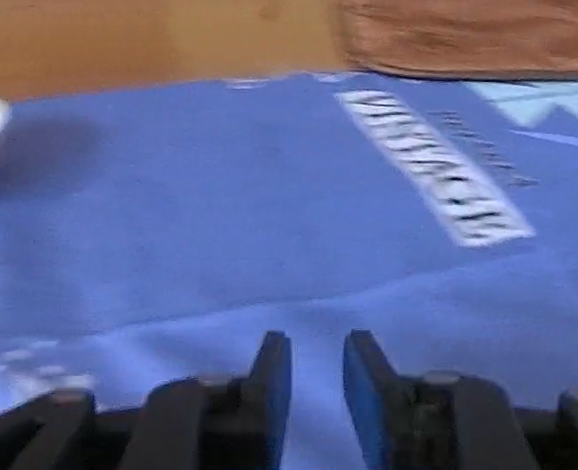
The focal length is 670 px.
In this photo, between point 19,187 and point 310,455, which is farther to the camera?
point 19,187

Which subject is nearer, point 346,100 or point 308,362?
point 308,362

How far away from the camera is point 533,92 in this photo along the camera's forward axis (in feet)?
1.438

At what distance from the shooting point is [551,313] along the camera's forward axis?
25.3 cm

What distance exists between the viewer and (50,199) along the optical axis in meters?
0.314

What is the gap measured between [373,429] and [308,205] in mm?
213

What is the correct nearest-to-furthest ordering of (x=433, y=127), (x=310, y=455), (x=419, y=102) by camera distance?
1. (x=310, y=455)
2. (x=433, y=127)
3. (x=419, y=102)

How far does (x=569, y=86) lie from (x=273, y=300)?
1.041 feet

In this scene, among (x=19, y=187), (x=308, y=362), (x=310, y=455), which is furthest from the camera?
(x=19, y=187)

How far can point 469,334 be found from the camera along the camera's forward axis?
245mm

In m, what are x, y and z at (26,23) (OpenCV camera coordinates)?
(-0.190, -0.148, 0.433)

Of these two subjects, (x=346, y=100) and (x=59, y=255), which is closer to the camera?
(x=59, y=255)

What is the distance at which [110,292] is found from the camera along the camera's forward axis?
0.858ft

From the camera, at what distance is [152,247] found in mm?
287

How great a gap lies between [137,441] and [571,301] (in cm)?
22.1

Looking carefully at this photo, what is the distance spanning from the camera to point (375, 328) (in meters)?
0.247

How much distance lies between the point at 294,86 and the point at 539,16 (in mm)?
236

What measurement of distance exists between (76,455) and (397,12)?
46.1 centimetres

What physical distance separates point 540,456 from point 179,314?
0.178m

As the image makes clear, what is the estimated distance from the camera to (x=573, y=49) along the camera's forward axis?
19.57 inches

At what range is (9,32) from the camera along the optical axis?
0.430 metres

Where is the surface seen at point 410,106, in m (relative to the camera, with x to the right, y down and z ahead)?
(0.077, -0.081, 0.413)

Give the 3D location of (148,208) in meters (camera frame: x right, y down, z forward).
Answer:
(-0.067, -0.012, 0.311)
